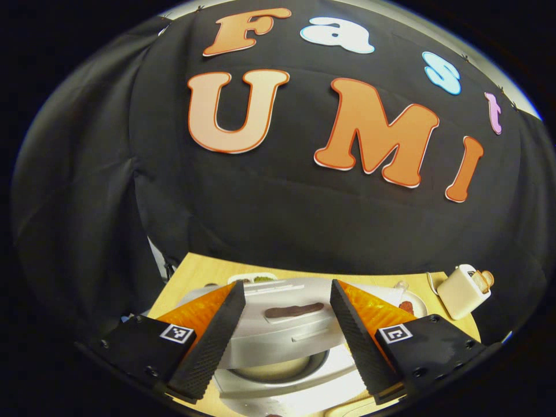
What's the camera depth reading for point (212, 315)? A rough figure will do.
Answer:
around 9 cm
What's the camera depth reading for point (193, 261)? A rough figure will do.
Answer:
around 60 cm
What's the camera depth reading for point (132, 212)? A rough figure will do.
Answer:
around 60 cm
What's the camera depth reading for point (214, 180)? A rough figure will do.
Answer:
around 54 cm
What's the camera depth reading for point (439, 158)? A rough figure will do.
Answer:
around 40 cm
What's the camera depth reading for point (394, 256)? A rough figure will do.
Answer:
around 60 cm
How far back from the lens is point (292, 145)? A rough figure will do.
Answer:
around 45 cm
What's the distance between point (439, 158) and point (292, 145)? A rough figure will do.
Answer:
around 48 cm
